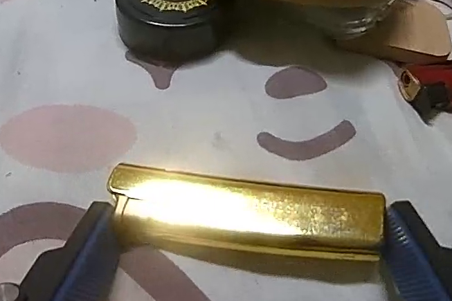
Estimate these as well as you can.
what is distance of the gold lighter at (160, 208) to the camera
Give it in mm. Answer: Approximately 112 mm.
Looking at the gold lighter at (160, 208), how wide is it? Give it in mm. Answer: roughly 19 mm
